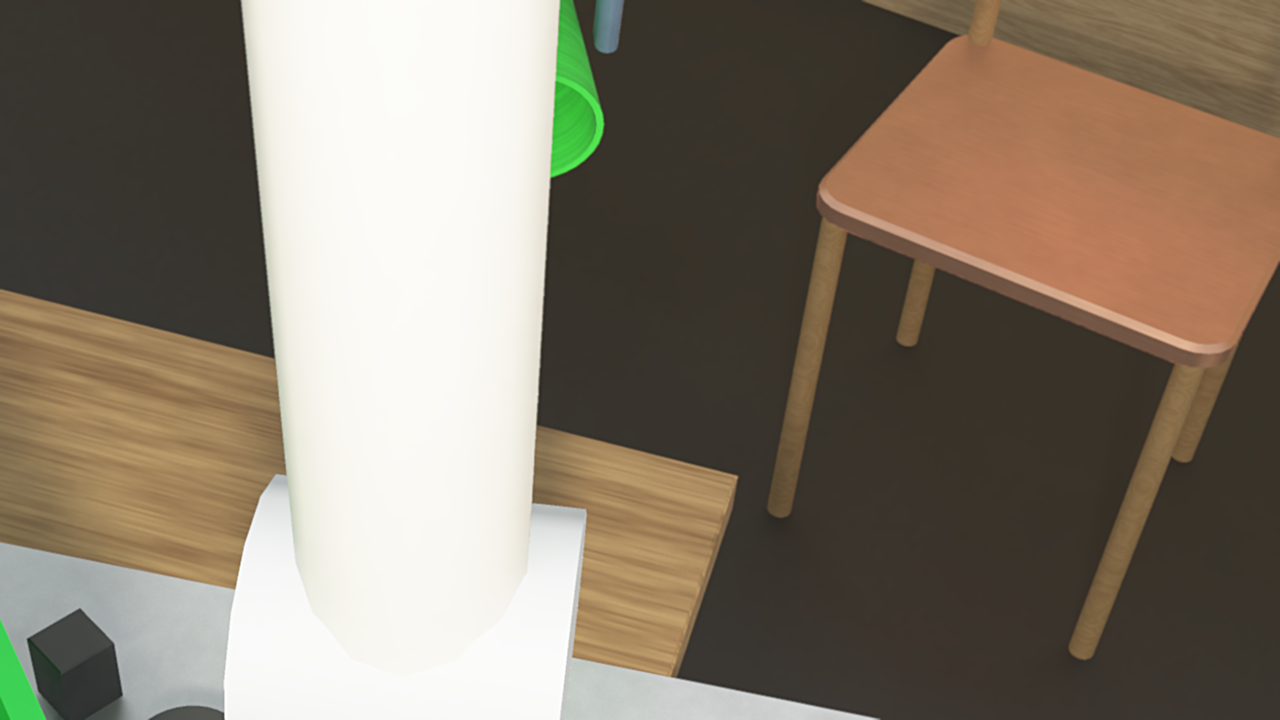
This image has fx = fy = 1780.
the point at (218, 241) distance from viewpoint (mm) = 2404
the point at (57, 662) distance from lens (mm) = 800
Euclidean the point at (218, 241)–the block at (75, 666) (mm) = 1661
